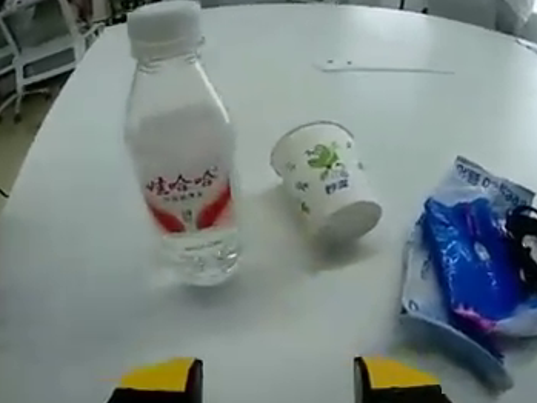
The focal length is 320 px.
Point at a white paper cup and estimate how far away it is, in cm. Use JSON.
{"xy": [319, 166], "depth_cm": 22.7}
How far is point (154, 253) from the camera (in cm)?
24.0
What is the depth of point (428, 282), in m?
0.211
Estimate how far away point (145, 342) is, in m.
0.190
